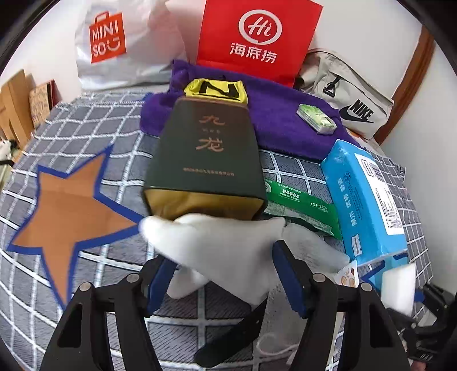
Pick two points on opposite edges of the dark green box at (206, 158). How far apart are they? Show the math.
Physical size ≈ 7.2 cm
Edges: (152, 158), (259, 158)
Size in the image = 259 − 152 = 107 px
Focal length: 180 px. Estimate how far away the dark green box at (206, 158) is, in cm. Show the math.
Distance = focal length × physical size / size in the image = 180 × 7.2 / 107 = 12.1 cm
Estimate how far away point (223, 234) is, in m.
0.104
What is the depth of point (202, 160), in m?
0.108
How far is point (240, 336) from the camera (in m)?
0.098
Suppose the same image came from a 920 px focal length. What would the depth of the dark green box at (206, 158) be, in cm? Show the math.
Distance = focal length × physical size / size in the image = 920 × 7.2 / 107 = 61.9 cm
